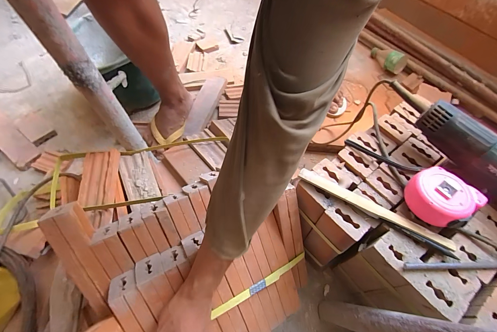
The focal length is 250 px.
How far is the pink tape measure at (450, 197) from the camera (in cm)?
36.0
